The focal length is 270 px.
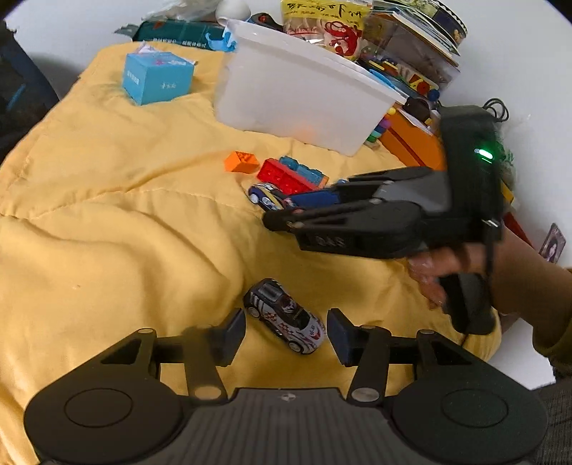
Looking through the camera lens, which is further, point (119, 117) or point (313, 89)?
point (313, 89)

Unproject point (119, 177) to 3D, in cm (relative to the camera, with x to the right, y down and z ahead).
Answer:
(-14.2, -6.6, 18.8)

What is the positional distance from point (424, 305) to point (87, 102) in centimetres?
45.7

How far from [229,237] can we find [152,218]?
6.2 cm

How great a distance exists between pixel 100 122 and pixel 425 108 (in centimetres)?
66.4

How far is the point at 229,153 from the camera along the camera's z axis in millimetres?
266

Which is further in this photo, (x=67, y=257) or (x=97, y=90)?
(x=97, y=90)

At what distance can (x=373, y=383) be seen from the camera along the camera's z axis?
6.4cm

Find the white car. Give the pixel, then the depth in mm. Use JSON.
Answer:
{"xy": [286, 318], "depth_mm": 163}

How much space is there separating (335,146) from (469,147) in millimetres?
304

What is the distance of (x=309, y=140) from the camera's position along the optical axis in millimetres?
362

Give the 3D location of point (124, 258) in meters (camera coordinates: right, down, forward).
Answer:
(-0.104, 0.002, 0.150)

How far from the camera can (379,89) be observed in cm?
29.4

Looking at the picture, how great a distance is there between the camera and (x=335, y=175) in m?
0.34

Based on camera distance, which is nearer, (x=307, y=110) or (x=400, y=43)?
(x=307, y=110)

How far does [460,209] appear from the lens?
0.12 m

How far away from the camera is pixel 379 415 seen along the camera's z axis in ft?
0.17

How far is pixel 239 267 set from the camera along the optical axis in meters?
0.19
